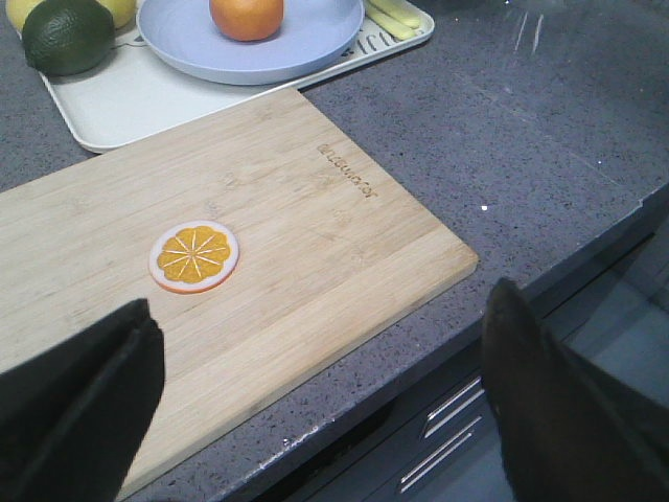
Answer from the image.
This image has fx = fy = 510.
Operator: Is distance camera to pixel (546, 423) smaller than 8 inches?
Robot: Yep
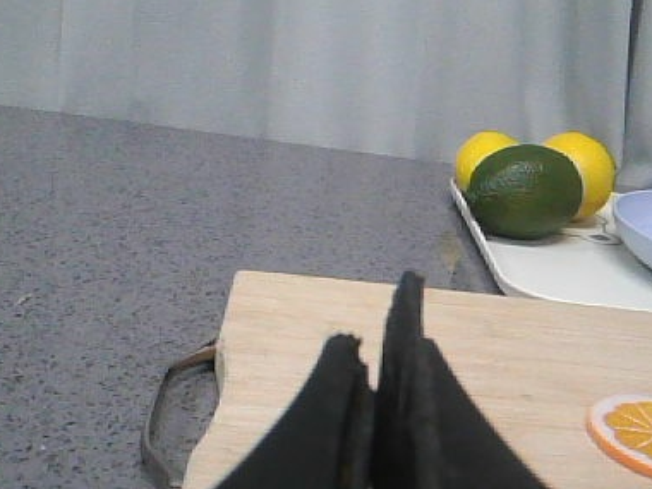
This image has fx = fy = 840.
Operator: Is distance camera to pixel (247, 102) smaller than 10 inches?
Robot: Nope
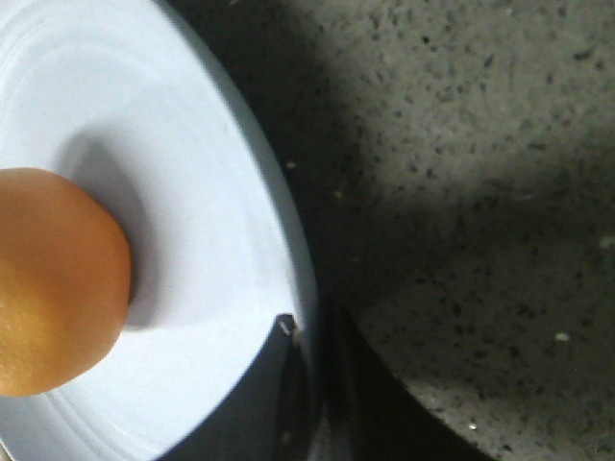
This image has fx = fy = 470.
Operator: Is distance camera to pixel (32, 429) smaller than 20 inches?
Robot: Yep
